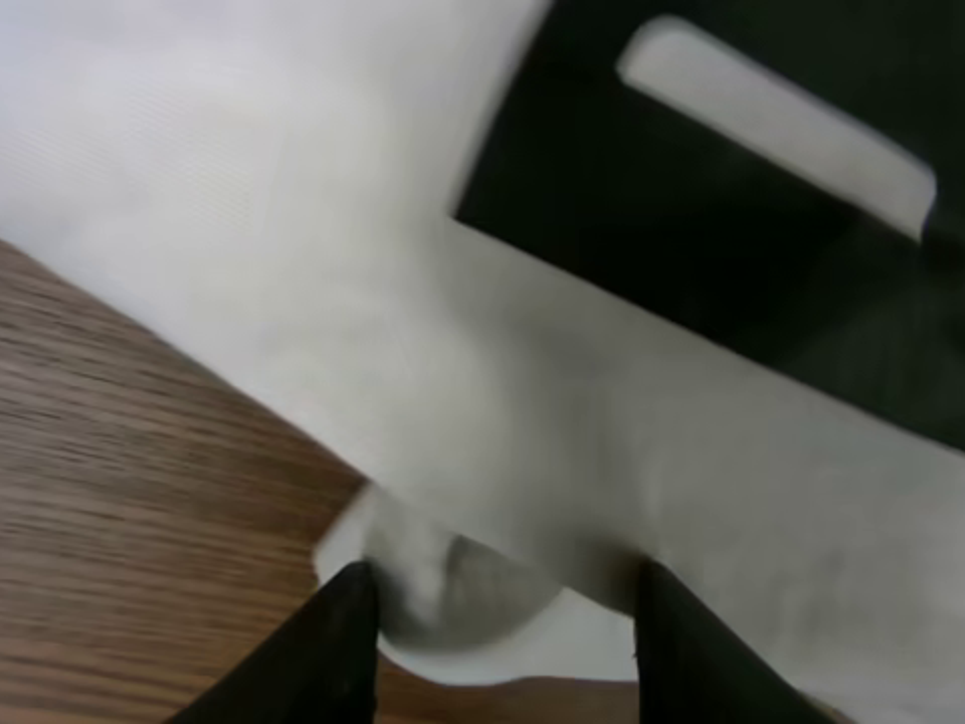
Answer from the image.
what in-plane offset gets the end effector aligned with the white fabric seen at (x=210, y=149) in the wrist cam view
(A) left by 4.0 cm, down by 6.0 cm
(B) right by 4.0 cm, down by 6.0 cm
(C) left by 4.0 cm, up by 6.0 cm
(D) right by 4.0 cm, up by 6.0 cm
(C) left by 4.0 cm, up by 6.0 cm
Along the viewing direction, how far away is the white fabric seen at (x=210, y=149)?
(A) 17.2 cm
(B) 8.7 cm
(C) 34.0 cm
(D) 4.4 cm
(B) 8.7 cm
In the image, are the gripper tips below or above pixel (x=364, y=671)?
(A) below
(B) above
(B) above
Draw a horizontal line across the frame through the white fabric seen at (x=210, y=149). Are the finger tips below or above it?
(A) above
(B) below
(B) below
